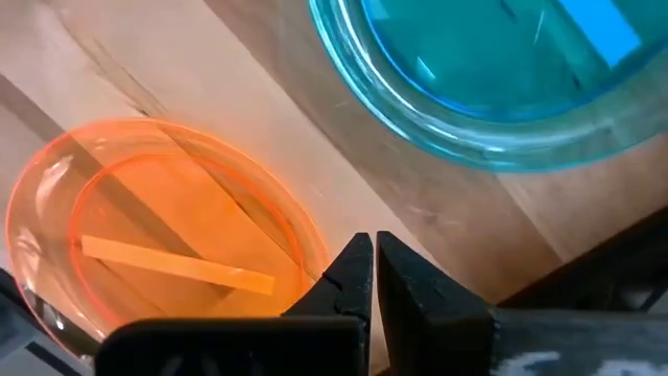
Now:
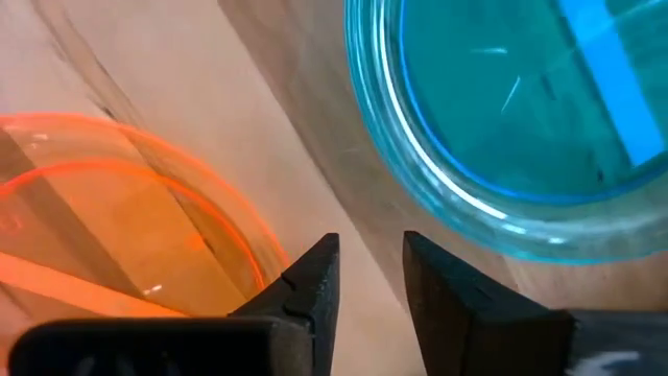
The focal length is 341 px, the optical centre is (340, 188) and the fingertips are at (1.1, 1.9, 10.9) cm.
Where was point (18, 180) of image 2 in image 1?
[94, 178]
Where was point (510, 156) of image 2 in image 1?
[484, 81]
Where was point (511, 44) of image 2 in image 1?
out of view
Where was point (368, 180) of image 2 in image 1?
[358, 127]
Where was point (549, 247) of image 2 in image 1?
[539, 157]
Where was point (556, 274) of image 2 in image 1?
[551, 182]
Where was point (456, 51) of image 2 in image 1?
out of view
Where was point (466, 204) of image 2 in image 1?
[450, 133]
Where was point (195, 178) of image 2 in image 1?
[218, 152]
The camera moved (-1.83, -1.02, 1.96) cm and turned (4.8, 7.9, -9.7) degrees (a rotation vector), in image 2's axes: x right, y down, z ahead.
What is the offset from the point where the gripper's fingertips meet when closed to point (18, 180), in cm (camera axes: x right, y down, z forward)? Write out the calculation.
Same point in image 1: (94, 178)
Lens distortion: small
Corrected for the turn = (94, 178) rotated by (-4.8, -7.9, 9.7) degrees = (19, 157)
Parallax in y = 157 − 180 = -23 px
Pixels from centre = 157 − 188 = -31 px
Depth = (focal length × move down − pixels from centre × move ahead) / parallax = (341 × (-1.02) − (-31) × 1.96) / (-23) = (-347.82 − (-60.76)) / (-23) = -287.06 / (-23) = 12.5 cm
Right of the camera ≈ -12.0 cm
Down from the camera ≈ -0.3 cm
Offset = (right, down, depth) − fingertips = (-12.0, -0.3, 12.5) − (1.1, 1.9, 10.9) = (-13.1, -2.2, 1.6) cm
If I closed now, would that point be between the fingertips? no
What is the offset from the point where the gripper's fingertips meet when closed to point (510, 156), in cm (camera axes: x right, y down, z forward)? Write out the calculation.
Same point in image 1: (484, 81)
Lens distortion: small
Corrected for the turn = (484, 81) rotated by (-4.8, -7.9, 9.7) degrees = (442, 136)
Parallax in x = 442 − 510 = -68 px
Pixels from centre = 442 − 340 = 102 px
Depth = (focal length × move right − pixels from centre × move ahead) / parallax = (341 × (-1.83) − 102 × 1.96) / (-68) = (-624.03 − 199.92) / (-68) = -823.95 / (-68) = 12.1 cm
Right of the camera = (x − centre x) × depth / focal length = (510 − 340) × 12.1 / 341 = 6.0 cm
Down from the camera = (y − centre y) × depth / focal length = (156 − 188) × 12.1 / 341 = -1.1 cm
Offset = (right, down, depth) − fingertips = (6.0, -1.1, 12.1) − (1.1, 1.9, 10.9) = (4.9, -3.0, 1.2) cm
If I closed now, would that point be between the fingertips? no
